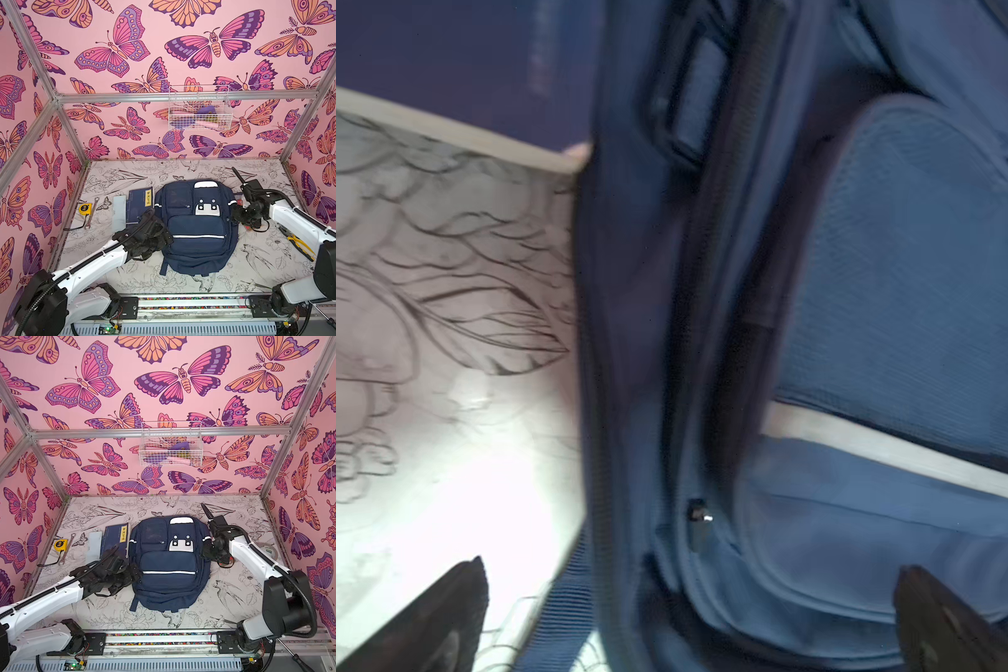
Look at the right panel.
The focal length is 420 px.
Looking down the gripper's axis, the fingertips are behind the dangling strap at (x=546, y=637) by 3.6 centimetres.
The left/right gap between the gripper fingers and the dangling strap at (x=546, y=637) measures 5.3 centimetres left.
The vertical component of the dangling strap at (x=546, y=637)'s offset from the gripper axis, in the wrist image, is 7.6 centimetres down.
